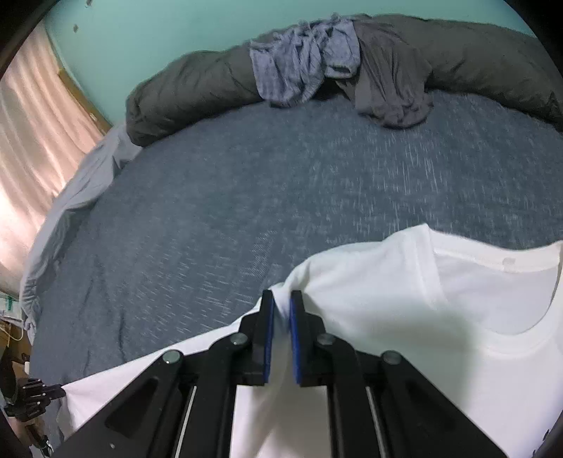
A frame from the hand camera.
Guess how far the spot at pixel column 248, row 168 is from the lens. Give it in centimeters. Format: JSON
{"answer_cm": 30.0}
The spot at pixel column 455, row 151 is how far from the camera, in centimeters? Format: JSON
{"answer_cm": 19.2}
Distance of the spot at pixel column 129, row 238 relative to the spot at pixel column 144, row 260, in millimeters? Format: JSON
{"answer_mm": 105}
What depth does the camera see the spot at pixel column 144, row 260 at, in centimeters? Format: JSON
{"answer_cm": 27.2}
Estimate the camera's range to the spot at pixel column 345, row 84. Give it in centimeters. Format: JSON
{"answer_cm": 30.4}
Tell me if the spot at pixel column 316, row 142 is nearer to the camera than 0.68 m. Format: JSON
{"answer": true}
